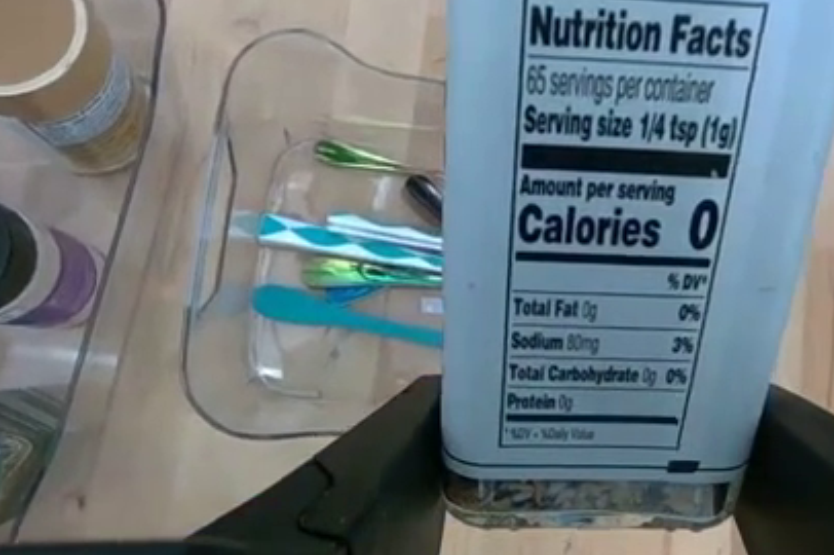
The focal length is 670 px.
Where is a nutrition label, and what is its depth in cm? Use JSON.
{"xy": [637, 62], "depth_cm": 6.6}
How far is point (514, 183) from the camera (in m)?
0.072
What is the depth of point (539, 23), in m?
0.065
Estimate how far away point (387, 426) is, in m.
0.084
